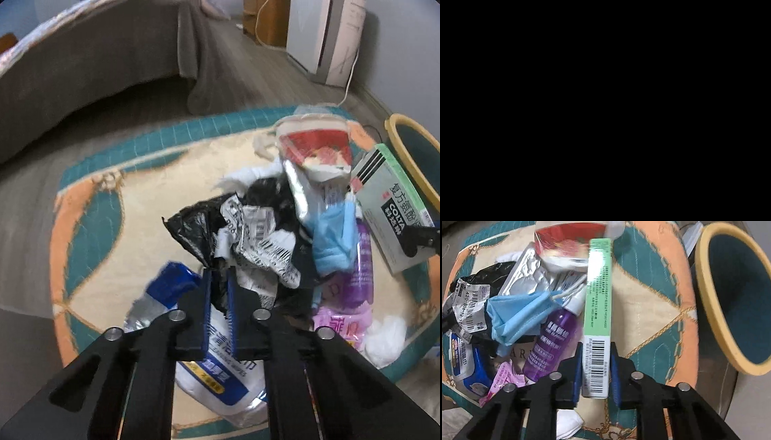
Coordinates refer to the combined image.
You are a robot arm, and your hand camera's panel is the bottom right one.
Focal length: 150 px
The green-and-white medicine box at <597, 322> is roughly 1.8 cm across.
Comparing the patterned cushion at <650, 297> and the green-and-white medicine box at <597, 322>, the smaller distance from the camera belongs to the green-and-white medicine box.
